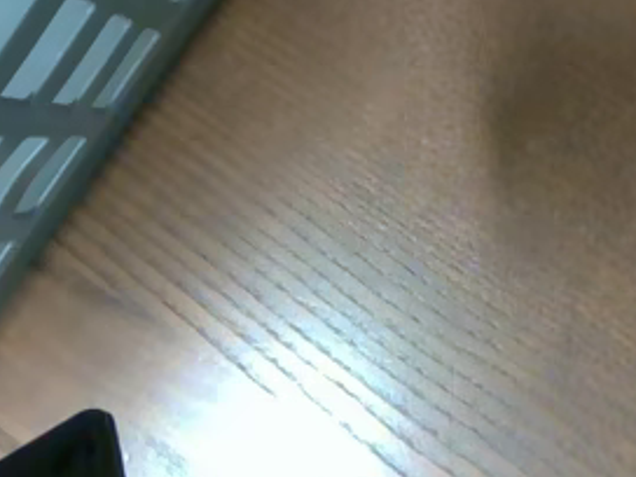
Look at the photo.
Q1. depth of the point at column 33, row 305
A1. I'd say 0.283 m.

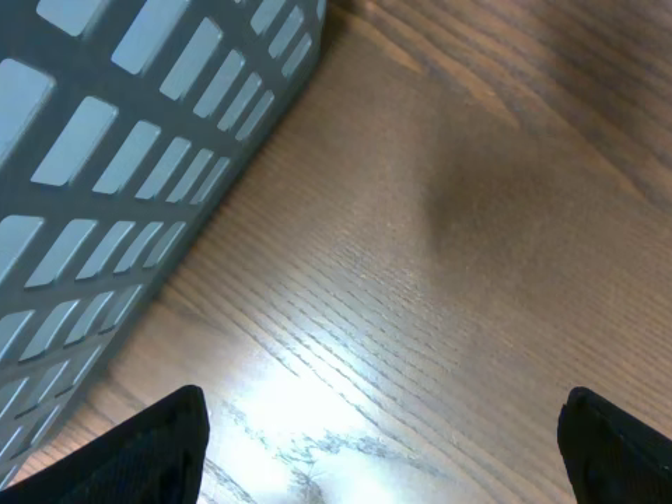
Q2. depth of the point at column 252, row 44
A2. I'd say 0.170 m.

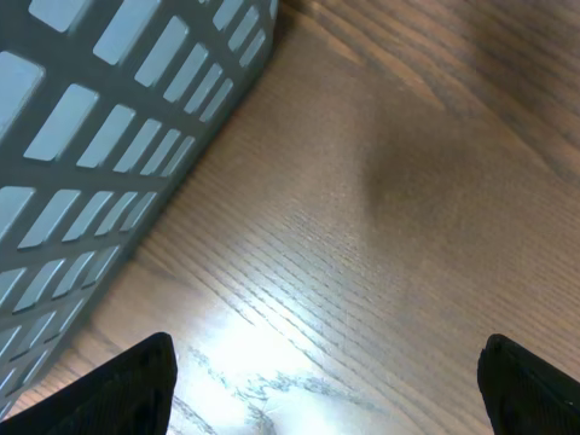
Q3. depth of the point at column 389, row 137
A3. I'd say 0.248 m.

